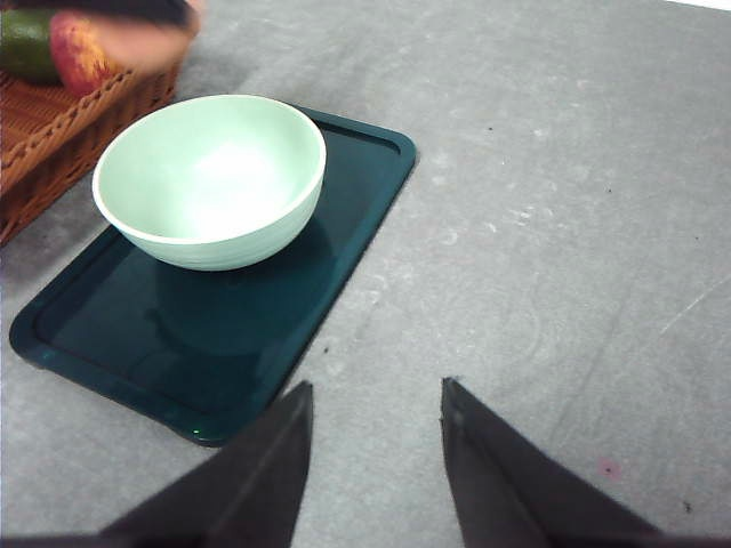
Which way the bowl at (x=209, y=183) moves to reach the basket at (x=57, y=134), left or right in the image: left.
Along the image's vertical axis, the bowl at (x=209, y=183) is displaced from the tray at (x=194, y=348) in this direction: up.
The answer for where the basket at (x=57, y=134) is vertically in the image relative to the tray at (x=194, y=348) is up.
